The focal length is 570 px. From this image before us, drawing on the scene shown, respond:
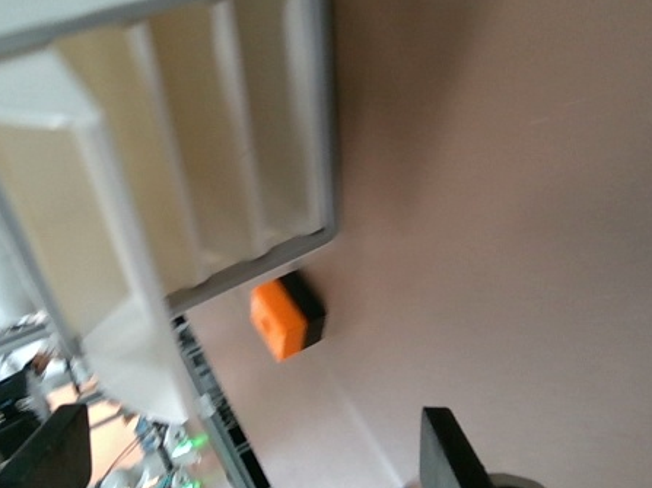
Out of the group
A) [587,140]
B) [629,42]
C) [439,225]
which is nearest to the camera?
[629,42]

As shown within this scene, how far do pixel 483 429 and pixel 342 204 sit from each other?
24.2 cm

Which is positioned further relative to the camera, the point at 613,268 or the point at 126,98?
the point at 126,98

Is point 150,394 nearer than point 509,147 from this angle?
No

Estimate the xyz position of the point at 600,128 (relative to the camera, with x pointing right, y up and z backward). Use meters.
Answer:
(0.143, 0.061, -0.302)

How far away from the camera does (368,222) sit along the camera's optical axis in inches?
21.22

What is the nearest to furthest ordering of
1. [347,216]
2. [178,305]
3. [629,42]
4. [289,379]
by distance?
1. [629,42]
2. [178,305]
3. [347,216]
4. [289,379]

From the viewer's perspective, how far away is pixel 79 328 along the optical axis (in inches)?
19.17

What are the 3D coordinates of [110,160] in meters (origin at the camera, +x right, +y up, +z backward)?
(-0.112, 0.043, -0.284)

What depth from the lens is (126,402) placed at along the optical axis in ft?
1.443

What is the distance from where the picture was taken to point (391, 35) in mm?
411

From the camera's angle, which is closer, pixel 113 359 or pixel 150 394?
pixel 150 394

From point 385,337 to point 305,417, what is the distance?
1.350 ft

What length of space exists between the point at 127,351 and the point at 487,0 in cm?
37.8

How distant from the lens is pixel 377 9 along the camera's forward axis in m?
0.412

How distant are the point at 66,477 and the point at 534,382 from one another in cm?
36.4

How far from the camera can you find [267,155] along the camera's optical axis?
0.524m

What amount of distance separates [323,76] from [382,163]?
0.093m

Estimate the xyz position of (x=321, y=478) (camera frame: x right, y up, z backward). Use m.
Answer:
(-0.009, -0.408, -0.996)

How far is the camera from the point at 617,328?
1.123ft

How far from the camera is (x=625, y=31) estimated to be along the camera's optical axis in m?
0.271

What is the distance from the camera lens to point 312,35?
18.22 inches
